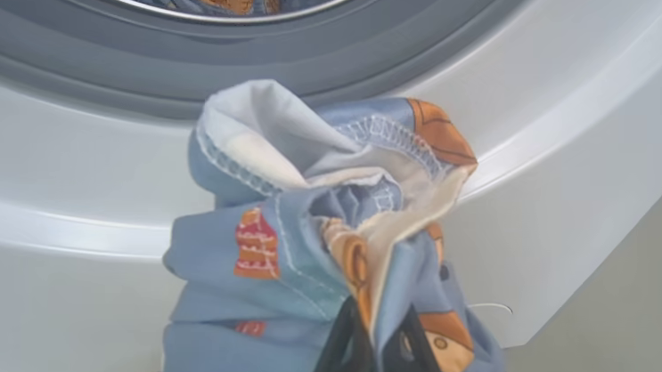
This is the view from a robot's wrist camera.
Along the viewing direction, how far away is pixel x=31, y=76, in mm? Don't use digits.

One hundred ninety-nine millimetres

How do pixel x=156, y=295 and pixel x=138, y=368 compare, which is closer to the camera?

Pixel x=156, y=295

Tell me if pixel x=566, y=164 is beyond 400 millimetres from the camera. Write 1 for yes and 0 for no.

0

